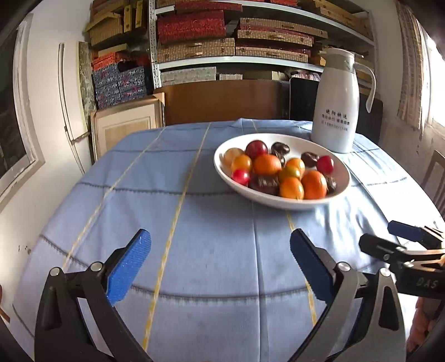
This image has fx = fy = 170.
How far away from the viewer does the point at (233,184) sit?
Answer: 232 mm
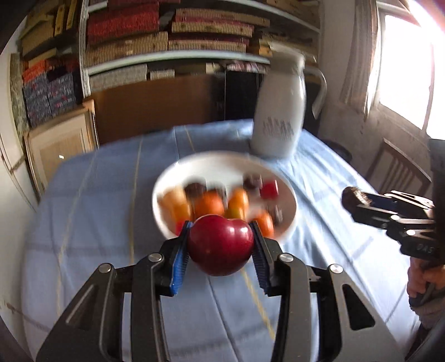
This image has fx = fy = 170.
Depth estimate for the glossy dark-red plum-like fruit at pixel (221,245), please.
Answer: 85 mm
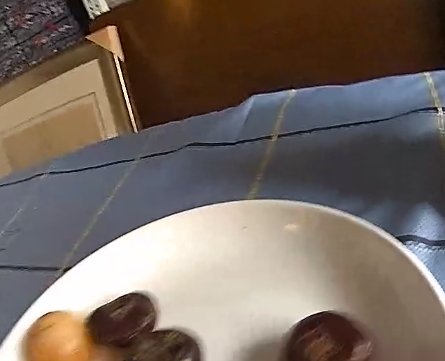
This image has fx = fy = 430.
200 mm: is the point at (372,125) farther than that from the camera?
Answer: yes
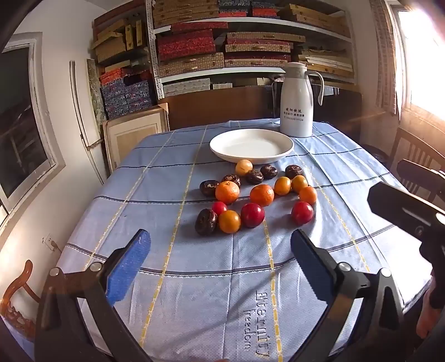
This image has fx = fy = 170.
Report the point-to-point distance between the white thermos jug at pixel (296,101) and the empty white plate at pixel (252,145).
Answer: 254 mm
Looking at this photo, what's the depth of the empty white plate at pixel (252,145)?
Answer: 553 mm
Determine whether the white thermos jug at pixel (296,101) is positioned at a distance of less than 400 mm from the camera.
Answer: no
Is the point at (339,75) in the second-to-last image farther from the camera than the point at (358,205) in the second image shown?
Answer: yes
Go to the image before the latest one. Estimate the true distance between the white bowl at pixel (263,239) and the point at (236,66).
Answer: 855 mm
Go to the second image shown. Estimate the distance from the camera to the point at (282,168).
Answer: 428 mm
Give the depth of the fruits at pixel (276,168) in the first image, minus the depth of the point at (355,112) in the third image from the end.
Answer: -754 mm
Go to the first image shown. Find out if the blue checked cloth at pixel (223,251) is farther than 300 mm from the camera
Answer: no
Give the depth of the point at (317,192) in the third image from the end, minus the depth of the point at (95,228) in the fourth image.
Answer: 66 mm
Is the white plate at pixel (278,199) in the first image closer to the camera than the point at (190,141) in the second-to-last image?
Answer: yes
